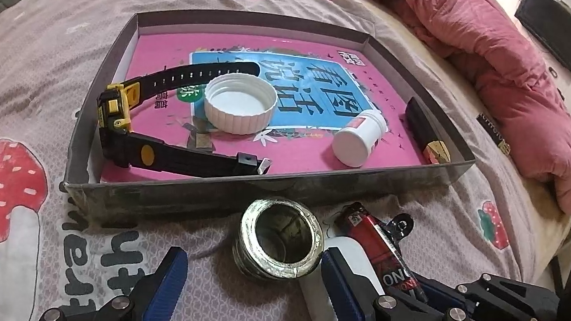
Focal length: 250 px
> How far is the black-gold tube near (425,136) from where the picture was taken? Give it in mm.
Approximately 192 mm.
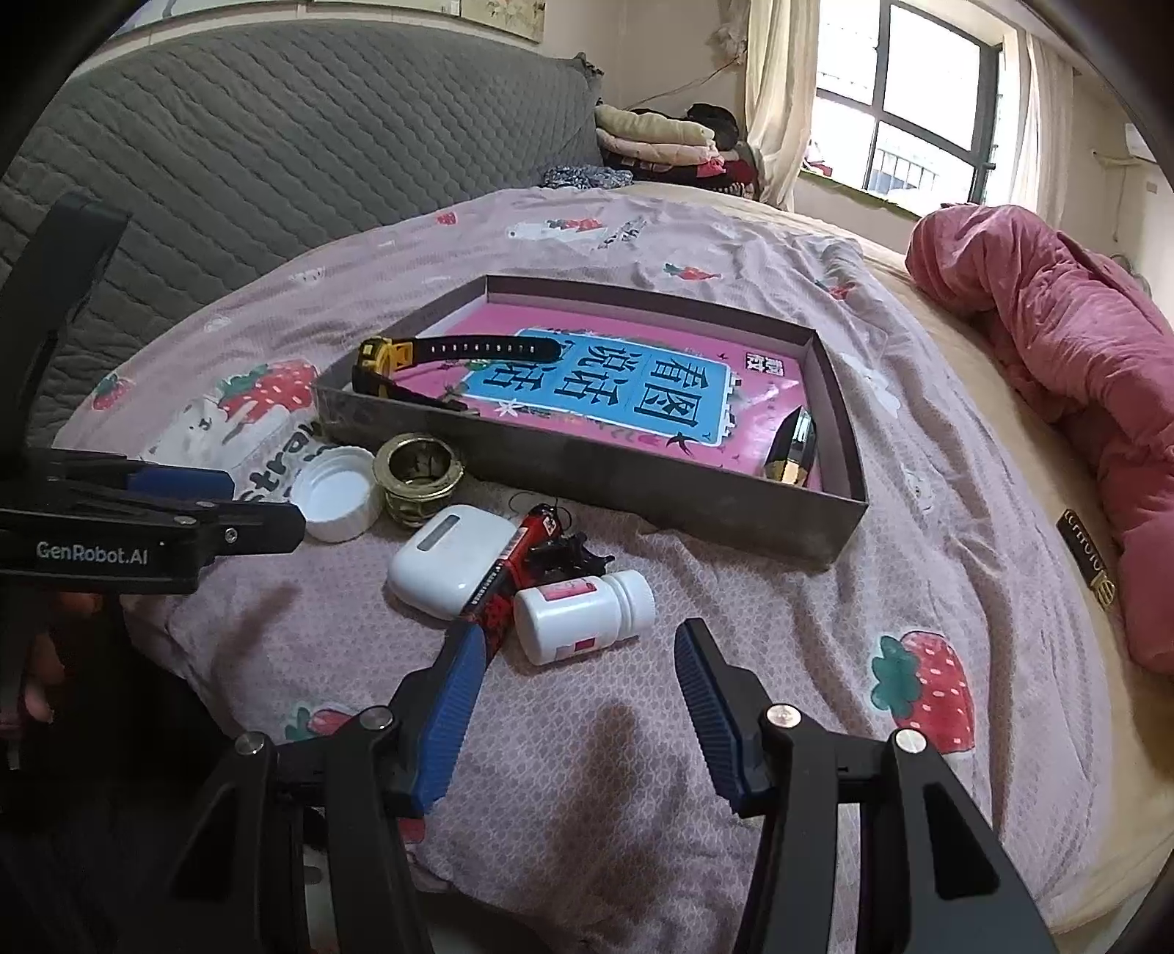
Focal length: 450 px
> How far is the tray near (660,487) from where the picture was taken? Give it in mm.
Approximately 193 mm.
